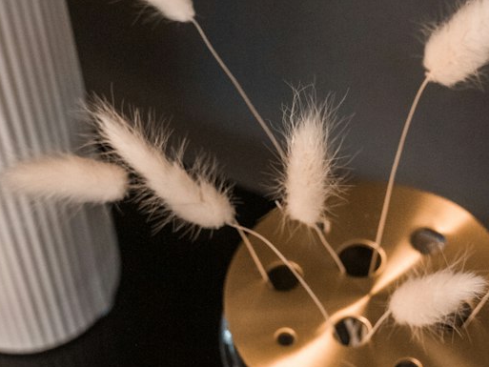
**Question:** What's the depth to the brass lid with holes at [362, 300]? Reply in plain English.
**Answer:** Depth: 55.2 cm.

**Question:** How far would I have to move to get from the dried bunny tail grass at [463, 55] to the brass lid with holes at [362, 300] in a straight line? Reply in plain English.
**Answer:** About 8.9 cm.

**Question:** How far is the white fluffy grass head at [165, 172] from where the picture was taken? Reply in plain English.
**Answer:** That's 52.0 cm.

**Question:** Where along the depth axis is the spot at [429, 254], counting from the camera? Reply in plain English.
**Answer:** I'd estimate 56.4 cm.

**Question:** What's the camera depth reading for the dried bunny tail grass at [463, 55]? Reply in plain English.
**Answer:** 51.3 cm.

